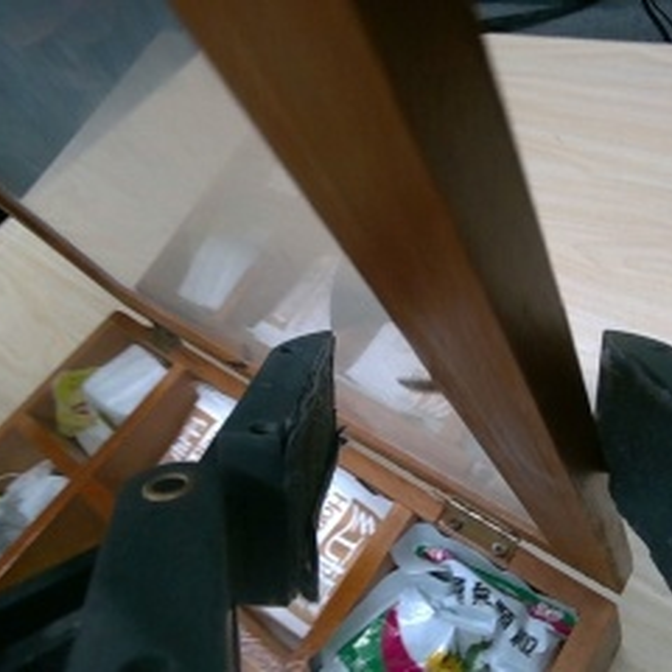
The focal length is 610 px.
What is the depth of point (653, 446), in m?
0.08
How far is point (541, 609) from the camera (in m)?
0.17
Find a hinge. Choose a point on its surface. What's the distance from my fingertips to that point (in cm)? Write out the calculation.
Where the fingertips would meet: at (461, 370), depth ≈ 11.2 cm
Hinge: at (460, 522), depth ≈ 18.3 cm
Ahead = object depth − fingertip depth = 18.3 − 11.2 = 7.1 cm
Right of the fingertips ≈ 0.5 cm
Down from the fingertips ≈ 5.0 cm
Total distance = √(ahead² + right² + down²) = √(7.1² + 0.5² + 5.0²) = 8.7 cm
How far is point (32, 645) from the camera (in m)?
0.06
